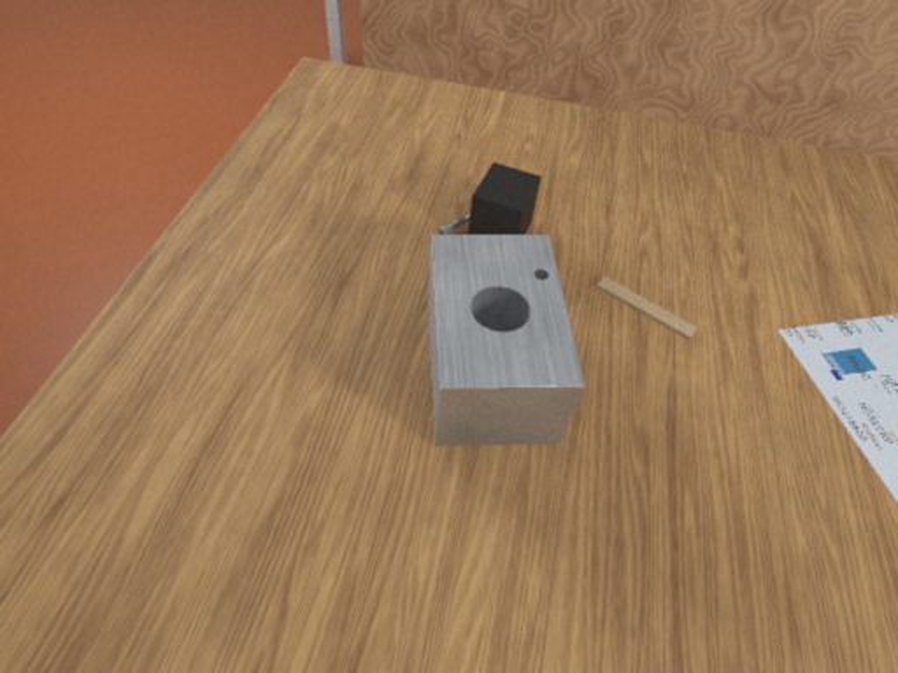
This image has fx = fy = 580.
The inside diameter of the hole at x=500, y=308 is 40mm.
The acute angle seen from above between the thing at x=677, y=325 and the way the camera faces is 56 deg.
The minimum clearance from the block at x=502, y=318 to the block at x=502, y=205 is 51mm.
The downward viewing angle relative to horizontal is 52 deg.
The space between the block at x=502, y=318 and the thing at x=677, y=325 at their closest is 60mm.
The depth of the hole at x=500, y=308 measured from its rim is 39mm.
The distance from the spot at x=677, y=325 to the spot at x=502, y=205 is 175mm.
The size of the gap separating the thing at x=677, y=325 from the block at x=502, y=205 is 77mm.
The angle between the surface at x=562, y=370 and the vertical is 90 deg.
